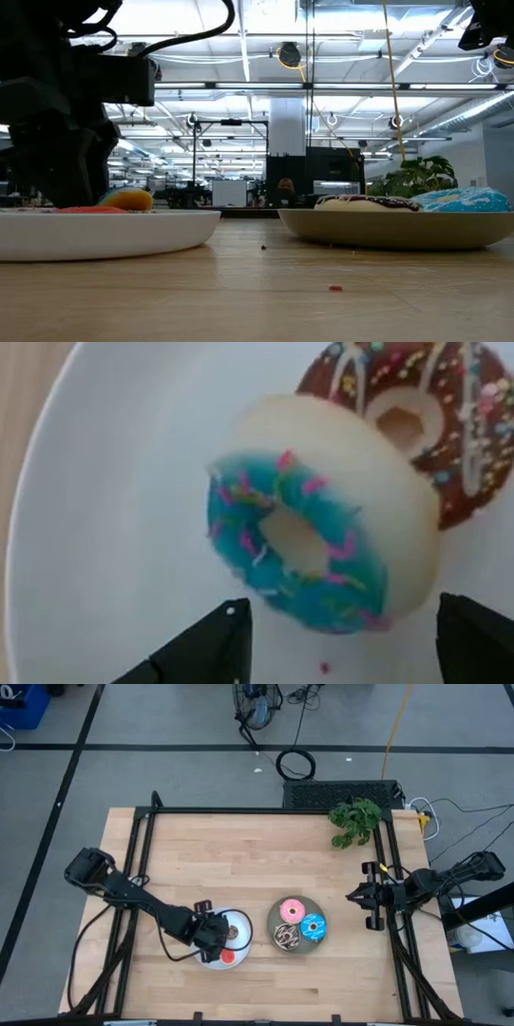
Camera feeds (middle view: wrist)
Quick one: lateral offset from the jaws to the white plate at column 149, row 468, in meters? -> It comes to 0.044 meters to the left.
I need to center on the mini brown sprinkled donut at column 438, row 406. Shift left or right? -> Right, as far as I can tell.
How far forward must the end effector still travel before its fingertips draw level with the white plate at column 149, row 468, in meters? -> Something like 0.019 meters.
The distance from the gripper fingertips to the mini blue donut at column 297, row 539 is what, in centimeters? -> 2.5 centimeters, roughly.
